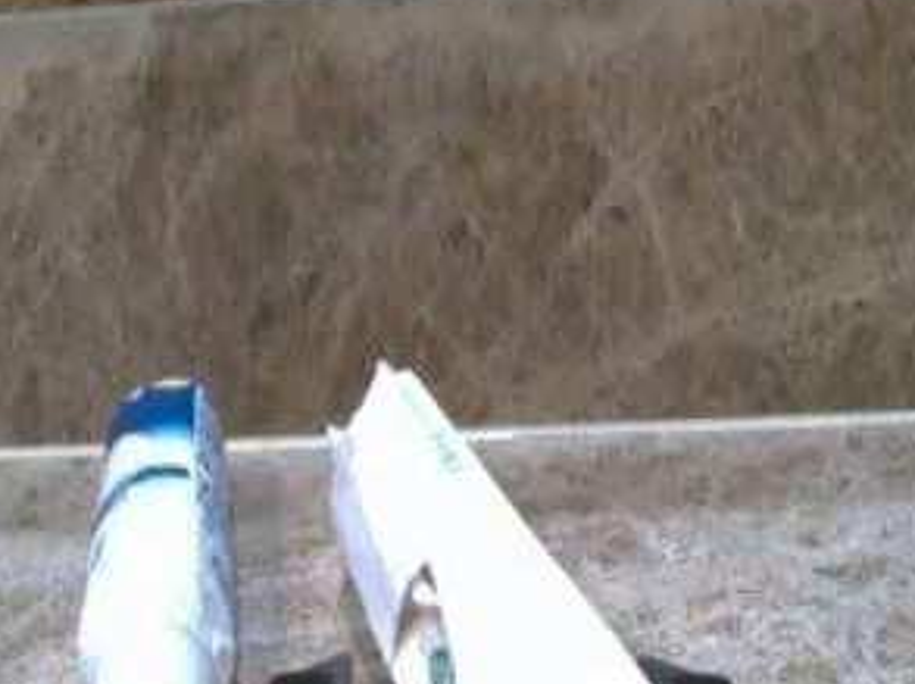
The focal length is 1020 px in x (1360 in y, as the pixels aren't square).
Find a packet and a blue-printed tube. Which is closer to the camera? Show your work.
Packet: pixel (482, 619), depth ≈ 21.4 cm
Blue-printed tube: pixel (157, 601), depth ≈ 24.5 cm
Depths: 21.4 < 24.5
Closer: packet
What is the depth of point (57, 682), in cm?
28.1
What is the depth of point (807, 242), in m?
0.35
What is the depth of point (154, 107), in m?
0.35
